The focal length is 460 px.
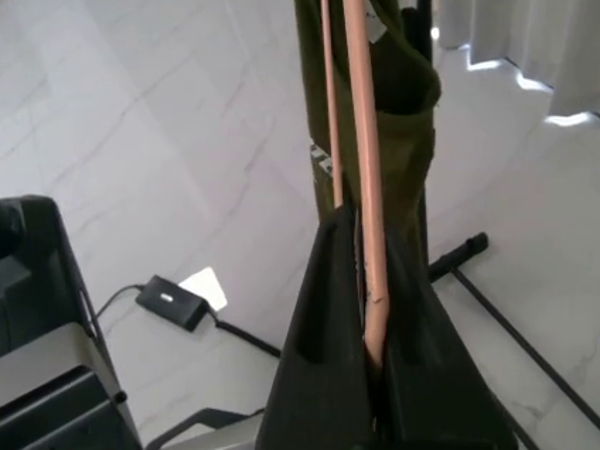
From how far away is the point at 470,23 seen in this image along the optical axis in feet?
5.128

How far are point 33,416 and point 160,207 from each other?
1260 millimetres

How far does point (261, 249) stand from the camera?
139.0cm

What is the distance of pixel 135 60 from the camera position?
229.4cm

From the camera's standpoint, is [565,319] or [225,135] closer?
[565,319]

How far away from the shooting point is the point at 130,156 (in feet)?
5.966

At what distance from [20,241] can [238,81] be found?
63.22 inches

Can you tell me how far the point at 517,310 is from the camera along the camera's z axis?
42.96 inches

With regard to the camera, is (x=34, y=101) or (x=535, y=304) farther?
(x=34, y=101)

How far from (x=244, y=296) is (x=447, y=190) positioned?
2.216 feet

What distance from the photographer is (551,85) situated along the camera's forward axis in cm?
145.8

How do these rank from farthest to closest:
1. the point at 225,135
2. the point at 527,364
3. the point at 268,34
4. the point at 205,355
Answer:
1. the point at 268,34
2. the point at 225,135
3. the point at 205,355
4. the point at 527,364

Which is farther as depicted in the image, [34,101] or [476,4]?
[34,101]

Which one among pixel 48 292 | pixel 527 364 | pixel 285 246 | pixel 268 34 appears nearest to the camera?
pixel 48 292

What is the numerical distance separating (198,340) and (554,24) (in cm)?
137.4

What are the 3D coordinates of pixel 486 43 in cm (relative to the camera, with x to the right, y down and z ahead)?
(65.3, -63.7, 158.5)

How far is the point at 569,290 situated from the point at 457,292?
0.265 m

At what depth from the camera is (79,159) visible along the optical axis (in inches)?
74.08

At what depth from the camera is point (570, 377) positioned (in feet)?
3.189

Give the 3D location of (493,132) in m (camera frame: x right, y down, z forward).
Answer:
(0.623, -0.298, 1.454)

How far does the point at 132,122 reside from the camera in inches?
77.26

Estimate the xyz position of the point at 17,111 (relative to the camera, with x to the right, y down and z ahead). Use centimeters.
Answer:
(-135.1, -54.6, 223.9)

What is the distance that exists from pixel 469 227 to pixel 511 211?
12.8cm
